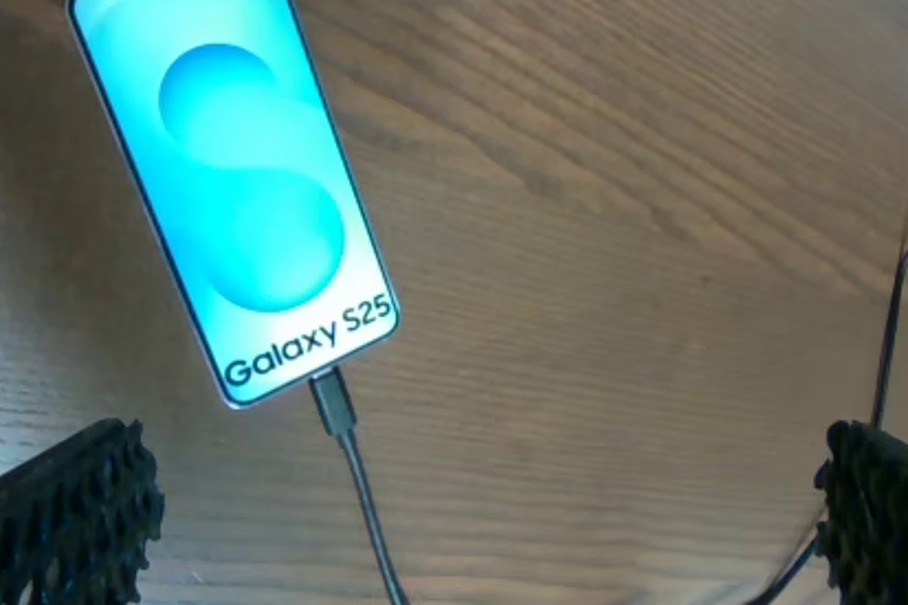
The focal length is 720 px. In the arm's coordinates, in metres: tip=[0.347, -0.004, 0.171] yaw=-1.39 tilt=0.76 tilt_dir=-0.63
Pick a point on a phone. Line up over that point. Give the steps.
Phone: at (190, 34)
Where the gripper would land: (200, 325)
Offset right in the picture ≈ -0.007 m
Offset up in the picture ≈ 0.097 m
Picture right, in the arm's axes = (cos(yaw), sin(yaw)) = (cos(-1.39), sin(-1.39)) = (0.180, -0.984)
Picture up, in the arm's axes = (-sin(yaw), cos(yaw)) = (0.984, 0.180)
Move = offset right · picture right + offset up · picture up = -0.007 · (0.180, -0.984) + 0.097 · (0.984, 0.180) = (0.094, 0.024) m
New position = tip + move = (0.347, -0.004) + (0.094, 0.024) = (0.441, 0.020) m
Distance to move = √(0.094² + 0.024²) = 0.097 m
Lined up to begin with (within 0.02 m)? 0.097 ≥ 0.02, so no
